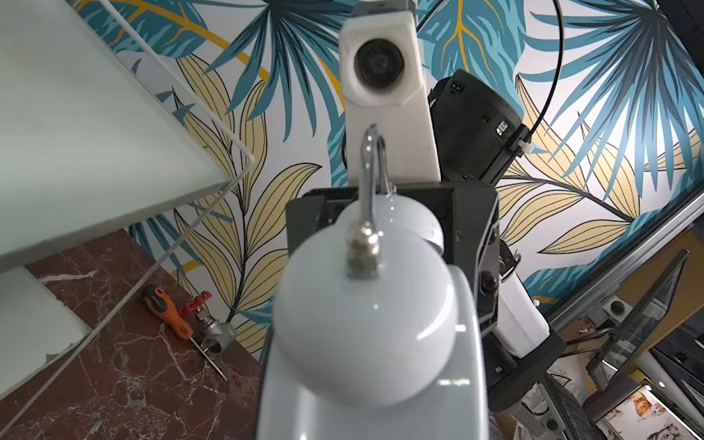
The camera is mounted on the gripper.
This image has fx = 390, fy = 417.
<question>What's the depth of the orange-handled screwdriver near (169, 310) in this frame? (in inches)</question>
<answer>~24.9 inches</answer>
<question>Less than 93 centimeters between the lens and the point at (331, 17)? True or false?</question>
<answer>true</answer>
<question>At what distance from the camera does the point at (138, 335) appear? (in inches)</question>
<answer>~23.0 inches</answer>
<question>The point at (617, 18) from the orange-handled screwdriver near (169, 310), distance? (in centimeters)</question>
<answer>~87.6 centimeters</answer>
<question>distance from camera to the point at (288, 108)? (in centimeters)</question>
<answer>~71.7 centimeters</answer>
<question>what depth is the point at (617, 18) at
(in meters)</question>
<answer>~0.655 meters</answer>
